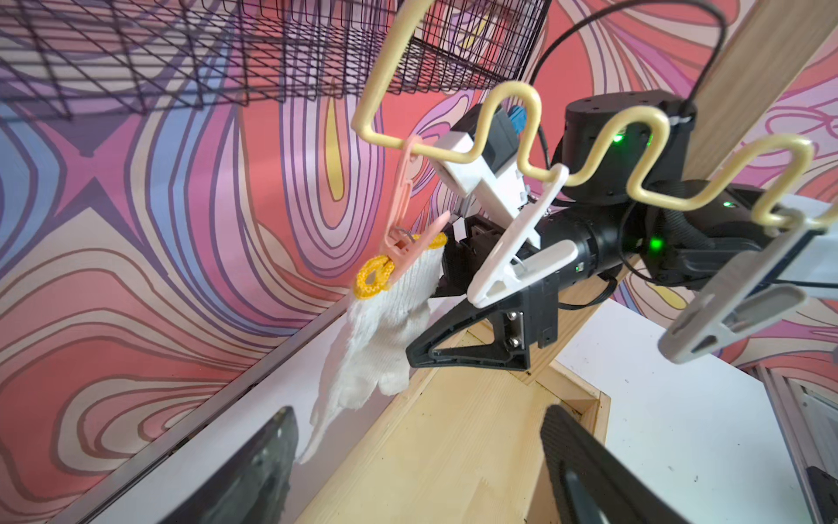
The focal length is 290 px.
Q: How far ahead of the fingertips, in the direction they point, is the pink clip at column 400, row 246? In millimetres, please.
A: ~86 mm.
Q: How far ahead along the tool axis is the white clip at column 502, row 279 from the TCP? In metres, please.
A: ~0.086 m.
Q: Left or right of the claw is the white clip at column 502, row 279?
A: Right.
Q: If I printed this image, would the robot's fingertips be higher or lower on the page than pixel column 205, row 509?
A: Higher.
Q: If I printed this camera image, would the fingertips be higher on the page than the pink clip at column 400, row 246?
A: No.
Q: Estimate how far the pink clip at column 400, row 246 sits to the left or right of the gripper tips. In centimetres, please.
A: Left 1.2 cm.
